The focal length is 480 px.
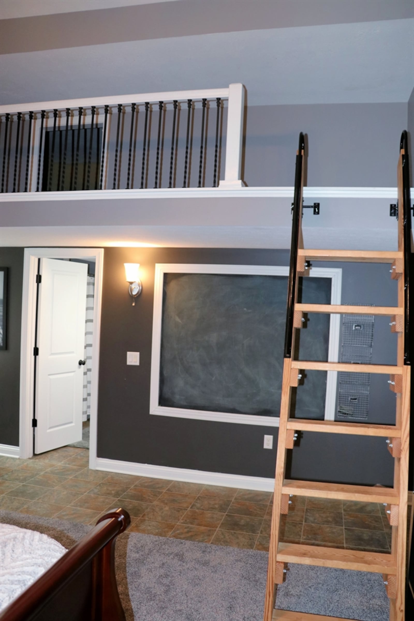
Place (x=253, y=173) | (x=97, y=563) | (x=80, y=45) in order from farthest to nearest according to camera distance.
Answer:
(x=253, y=173)
(x=80, y=45)
(x=97, y=563)

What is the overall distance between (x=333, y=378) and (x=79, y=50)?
3.60m

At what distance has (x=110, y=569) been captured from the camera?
177cm

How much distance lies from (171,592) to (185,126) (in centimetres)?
410

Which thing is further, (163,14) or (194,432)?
(194,432)

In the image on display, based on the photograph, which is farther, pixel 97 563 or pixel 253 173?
pixel 253 173

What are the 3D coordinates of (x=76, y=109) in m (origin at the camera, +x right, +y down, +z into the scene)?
(-1.25, -1.93, 4.61)

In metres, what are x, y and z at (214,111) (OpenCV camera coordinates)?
(0.08, -2.02, 4.87)

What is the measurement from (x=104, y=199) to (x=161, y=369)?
1.84 meters

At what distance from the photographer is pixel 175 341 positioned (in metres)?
4.69

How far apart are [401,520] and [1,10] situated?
15.9ft

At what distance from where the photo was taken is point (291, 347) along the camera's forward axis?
247 centimetres

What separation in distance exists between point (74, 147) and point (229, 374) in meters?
3.16

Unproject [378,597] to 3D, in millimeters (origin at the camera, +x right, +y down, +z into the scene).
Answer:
(1017, 1704, 2850)

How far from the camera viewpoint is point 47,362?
5.29m

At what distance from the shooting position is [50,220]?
12.2ft

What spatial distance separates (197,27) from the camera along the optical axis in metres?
3.81

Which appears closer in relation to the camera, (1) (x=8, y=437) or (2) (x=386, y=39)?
(2) (x=386, y=39)

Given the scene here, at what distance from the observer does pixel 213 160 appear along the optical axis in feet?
16.1

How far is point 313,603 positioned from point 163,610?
86 centimetres

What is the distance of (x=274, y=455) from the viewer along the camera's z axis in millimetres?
4426

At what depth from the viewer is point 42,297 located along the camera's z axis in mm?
5191

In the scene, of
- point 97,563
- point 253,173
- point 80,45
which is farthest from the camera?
point 253,173
